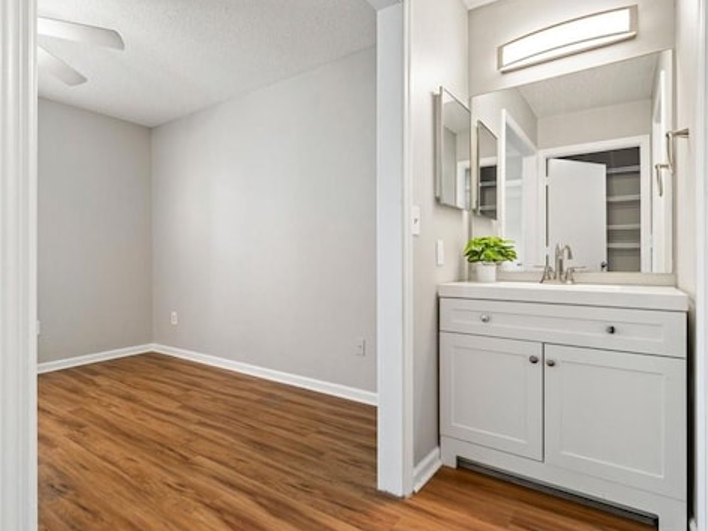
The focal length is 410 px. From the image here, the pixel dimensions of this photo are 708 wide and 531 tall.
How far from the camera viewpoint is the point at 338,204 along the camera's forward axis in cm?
307

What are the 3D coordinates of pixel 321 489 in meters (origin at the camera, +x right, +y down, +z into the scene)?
(-0.14, 0.98, 1.80)

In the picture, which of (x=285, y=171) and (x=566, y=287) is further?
(x=285, y=171)

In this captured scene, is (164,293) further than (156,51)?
Yes

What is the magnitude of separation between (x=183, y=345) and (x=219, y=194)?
1586mm

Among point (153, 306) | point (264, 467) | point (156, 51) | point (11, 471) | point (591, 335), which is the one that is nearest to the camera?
point (11, 471)

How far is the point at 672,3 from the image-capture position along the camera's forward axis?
194cm

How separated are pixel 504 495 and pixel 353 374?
142cm

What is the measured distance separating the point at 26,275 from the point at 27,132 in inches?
8.0

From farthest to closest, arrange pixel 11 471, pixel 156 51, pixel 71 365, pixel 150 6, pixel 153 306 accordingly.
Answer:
1. pixel 153 306
2. pixel 71 365
3. pixel 156 51
4. pixel 150 6
5. pixel 11 471

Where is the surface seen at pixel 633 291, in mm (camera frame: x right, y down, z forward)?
(1089, 102, 1620)

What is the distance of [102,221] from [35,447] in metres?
4.05

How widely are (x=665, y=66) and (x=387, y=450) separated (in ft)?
7.10

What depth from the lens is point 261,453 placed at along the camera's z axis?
2126 mm

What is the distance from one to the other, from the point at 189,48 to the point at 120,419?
8.24 feet

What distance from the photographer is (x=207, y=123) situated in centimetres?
392

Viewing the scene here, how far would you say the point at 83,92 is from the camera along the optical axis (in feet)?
11.6

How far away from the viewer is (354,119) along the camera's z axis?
2973 mm

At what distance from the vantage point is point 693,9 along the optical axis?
4.70 ft

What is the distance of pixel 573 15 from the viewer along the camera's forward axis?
216cm

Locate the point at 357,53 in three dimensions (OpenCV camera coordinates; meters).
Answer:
(0.02, -1.51, 2.95)

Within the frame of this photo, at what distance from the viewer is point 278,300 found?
11.2 feet

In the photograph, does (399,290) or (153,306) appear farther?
(153,306)
